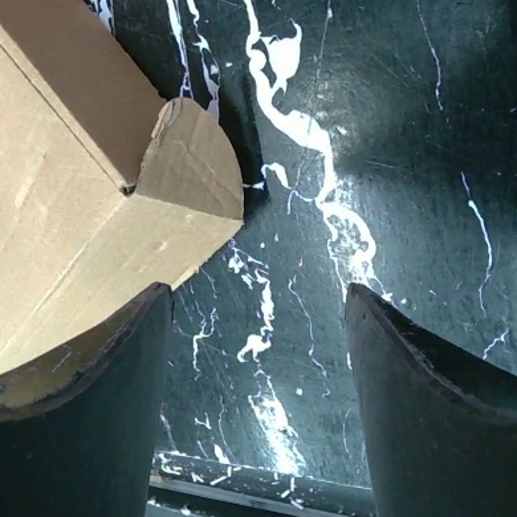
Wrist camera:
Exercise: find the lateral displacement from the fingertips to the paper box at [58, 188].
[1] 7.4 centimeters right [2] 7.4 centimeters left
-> 2
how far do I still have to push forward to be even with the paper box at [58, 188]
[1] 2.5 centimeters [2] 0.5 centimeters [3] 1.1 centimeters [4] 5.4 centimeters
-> 4
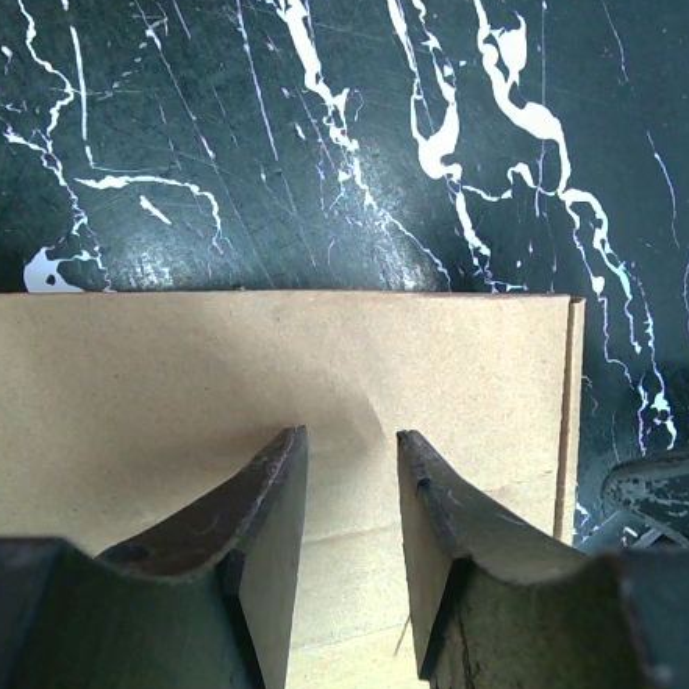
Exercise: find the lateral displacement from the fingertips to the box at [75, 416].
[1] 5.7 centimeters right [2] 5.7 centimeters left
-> 2
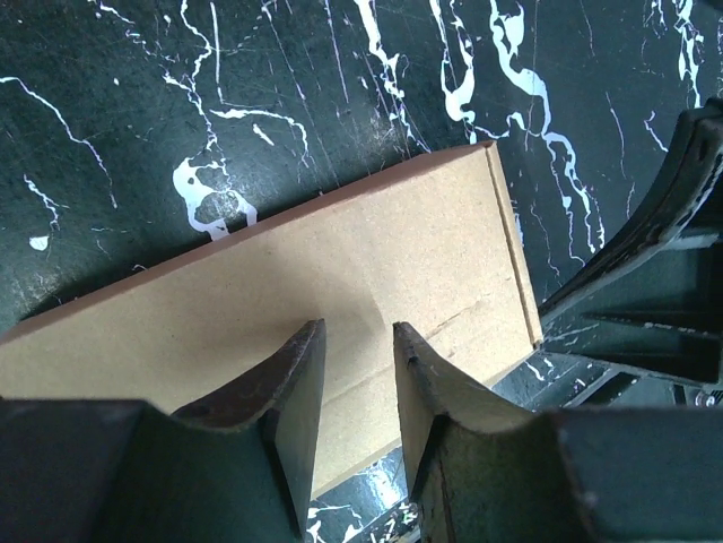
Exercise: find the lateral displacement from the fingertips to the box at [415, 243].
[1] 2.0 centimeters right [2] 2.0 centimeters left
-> 1
